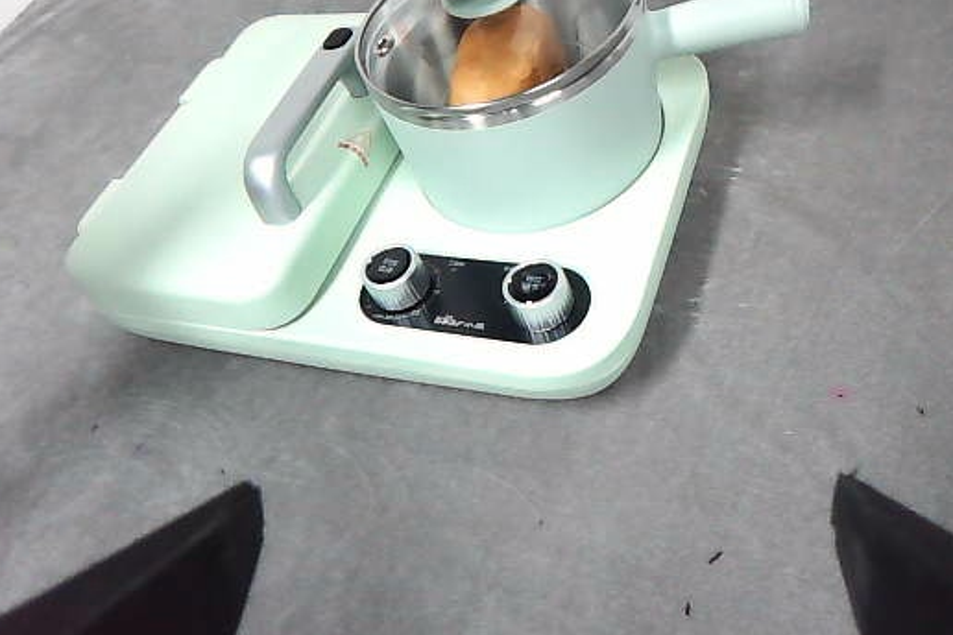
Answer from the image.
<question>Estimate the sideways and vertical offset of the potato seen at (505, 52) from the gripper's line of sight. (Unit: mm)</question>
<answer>22 mm to the left and 39 mm up, then it's aligned.</answer>
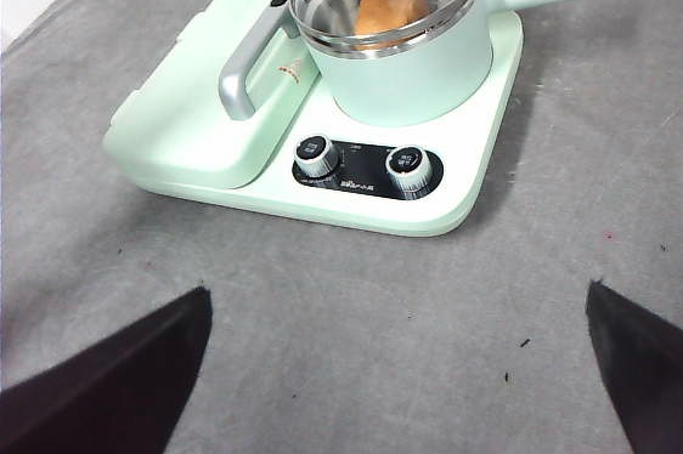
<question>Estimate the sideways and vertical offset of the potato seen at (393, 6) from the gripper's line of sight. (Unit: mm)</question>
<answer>5 mm to the left and 37 mm up, then it's aligned.</answer>
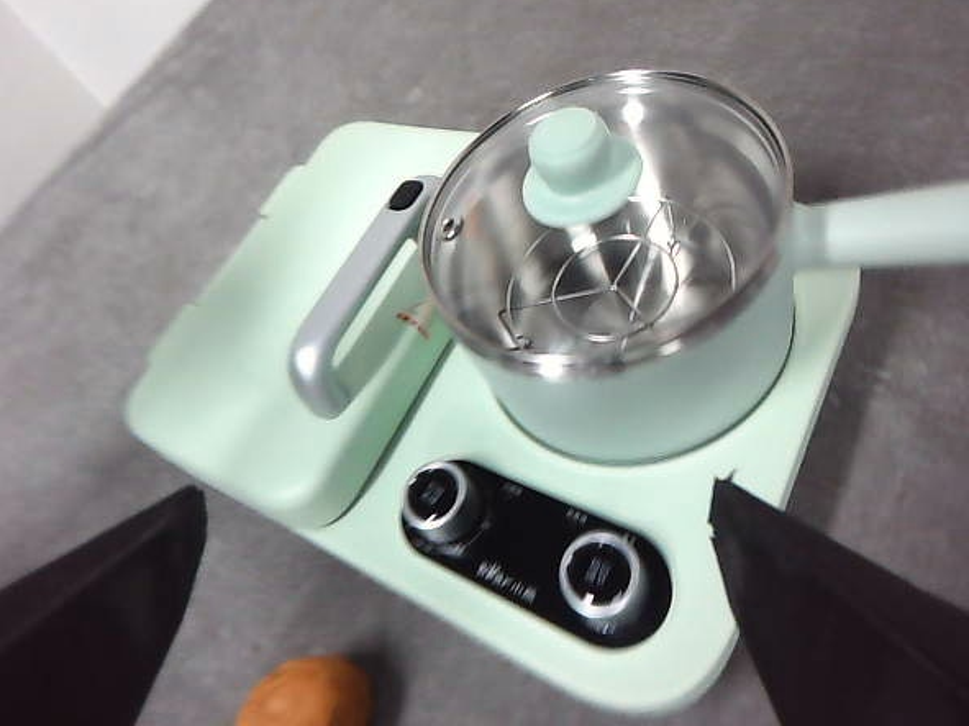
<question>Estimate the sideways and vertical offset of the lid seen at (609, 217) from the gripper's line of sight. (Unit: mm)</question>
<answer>62 mm to the right and 5 mm up, then it's aligned.</answer>
